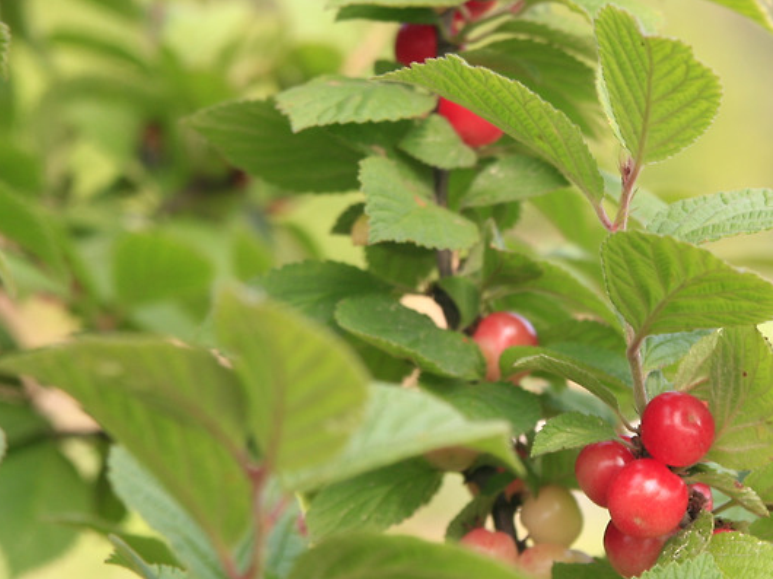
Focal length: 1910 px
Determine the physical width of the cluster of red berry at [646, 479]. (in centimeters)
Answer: 2.0 centimeters
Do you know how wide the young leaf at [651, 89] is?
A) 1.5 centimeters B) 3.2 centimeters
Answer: A
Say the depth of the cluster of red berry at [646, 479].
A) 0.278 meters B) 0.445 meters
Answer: A
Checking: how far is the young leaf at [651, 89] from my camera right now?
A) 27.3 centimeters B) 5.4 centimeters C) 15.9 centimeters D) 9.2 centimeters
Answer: A
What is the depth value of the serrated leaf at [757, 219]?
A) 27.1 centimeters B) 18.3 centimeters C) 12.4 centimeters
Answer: A
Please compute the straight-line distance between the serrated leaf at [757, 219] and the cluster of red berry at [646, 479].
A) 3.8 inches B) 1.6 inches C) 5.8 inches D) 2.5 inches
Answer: B
